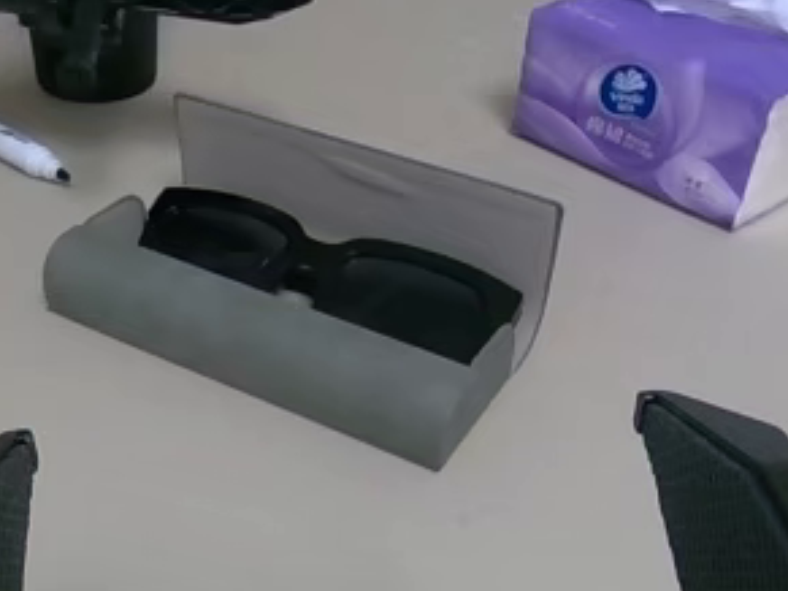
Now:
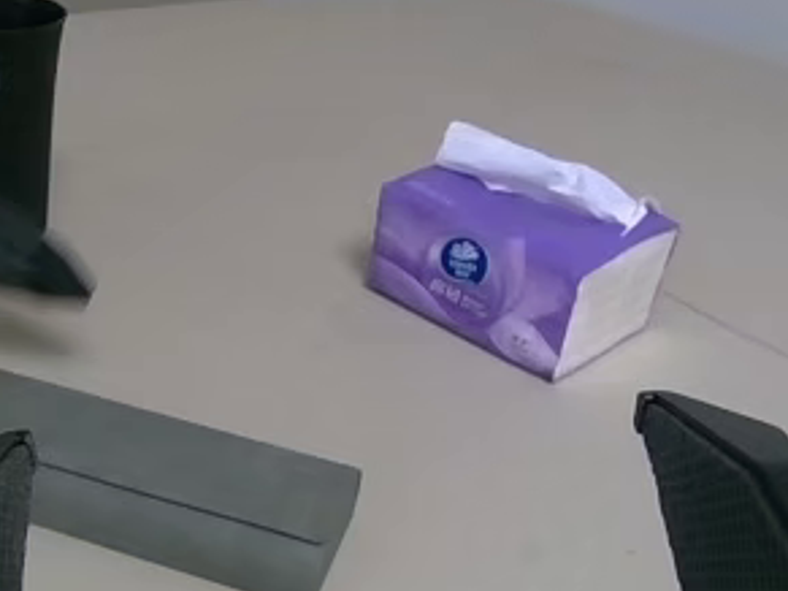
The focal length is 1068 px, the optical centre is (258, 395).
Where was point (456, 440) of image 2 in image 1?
[619, 293]
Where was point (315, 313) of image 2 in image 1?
[453, 160]
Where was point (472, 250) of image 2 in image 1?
[639, 79]
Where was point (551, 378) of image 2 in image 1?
[729, 226]
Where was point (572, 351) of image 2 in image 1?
[756, 194]
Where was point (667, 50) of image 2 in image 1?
out of view
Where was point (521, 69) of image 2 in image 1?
out of view
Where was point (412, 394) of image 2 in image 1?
[567, 244]
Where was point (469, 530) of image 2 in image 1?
[638, 390]
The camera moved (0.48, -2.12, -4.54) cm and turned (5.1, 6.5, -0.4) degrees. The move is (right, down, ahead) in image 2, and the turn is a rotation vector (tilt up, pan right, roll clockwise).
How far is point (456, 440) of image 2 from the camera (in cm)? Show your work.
Same point in image 1: (619, 293)
Lens distortion: small
Without the rotation = (619, 293) rotated by (-5.1, -6.5, 0.4) degrees = (487, 392)
Disparity in y = 392 − 440 = -48 px
Pixels from centre = 392 − 395 = -3 px
Depth = (focal length × move down − pixels from centre × move ahead) ÷ disparity = (1068 × (-2.12) − (-3) × (-4.54)) ÷ (-48) = (-2264.16 − 13.62) ÷ (-48) = -2277.78 ÷ (-48) = 47.5 cm
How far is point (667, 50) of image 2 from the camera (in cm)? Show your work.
Same point in image 1: out of view, so can't triangulate
Depth ≈ 107.2 cm
